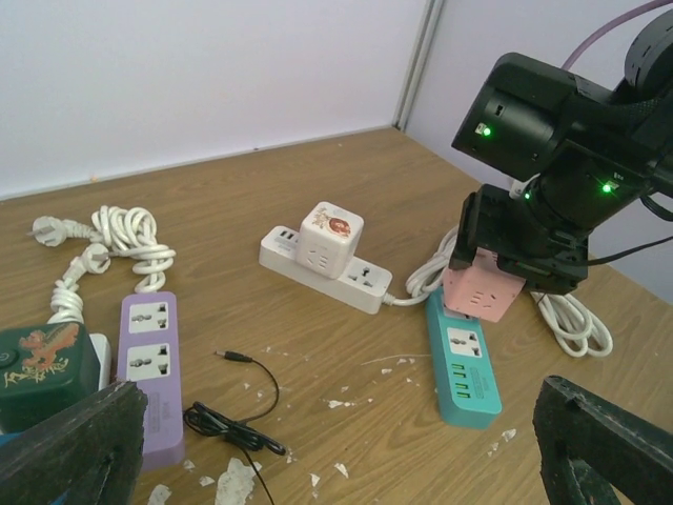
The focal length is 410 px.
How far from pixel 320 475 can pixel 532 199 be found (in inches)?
10.92

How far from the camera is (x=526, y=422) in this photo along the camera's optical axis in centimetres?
40.7

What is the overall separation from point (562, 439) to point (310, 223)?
365 millimetres

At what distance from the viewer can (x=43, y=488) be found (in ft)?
0.212

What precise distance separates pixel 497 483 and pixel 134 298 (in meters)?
0.372

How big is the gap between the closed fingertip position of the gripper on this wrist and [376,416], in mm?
312

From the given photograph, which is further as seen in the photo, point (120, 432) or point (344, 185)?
point (344, 185)

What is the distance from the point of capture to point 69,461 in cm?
7.0

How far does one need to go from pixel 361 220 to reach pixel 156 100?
35.2 centimetres

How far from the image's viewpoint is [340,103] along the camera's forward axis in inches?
31.58

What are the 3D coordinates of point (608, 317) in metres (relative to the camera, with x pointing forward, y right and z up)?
(0.553, 0.370, -0.082)

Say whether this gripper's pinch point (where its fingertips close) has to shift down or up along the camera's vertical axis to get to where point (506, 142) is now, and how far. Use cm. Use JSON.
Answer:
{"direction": "up", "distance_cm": 11.0}

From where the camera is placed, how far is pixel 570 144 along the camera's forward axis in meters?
0.266

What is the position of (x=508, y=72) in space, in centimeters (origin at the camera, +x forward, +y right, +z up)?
(26.3, 11.2, 11.9)

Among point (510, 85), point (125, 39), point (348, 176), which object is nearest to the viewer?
point (510, 85)

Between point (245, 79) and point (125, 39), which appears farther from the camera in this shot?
point (245, 79)

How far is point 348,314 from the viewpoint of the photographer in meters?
0.471

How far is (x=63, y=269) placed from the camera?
44.2cm

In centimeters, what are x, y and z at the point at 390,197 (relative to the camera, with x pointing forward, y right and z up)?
(67.6, 9.1, 9.7)

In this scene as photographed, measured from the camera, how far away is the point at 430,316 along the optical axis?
473mm

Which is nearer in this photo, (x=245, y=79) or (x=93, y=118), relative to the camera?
(x=93, y=118)

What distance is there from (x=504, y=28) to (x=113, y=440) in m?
0.843

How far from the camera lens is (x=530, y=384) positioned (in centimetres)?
44.3

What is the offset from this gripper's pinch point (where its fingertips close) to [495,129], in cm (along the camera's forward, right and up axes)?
(17.4, 10.5, 11.7)

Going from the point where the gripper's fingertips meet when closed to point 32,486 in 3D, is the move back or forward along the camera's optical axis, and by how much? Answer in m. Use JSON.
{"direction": "back", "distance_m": 0.033}

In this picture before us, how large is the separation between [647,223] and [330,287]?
20.70 inches

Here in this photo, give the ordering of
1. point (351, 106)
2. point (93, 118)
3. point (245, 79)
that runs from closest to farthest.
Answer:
1. point (93, 118)
2. point (245, 79)
3. point (351, 106)
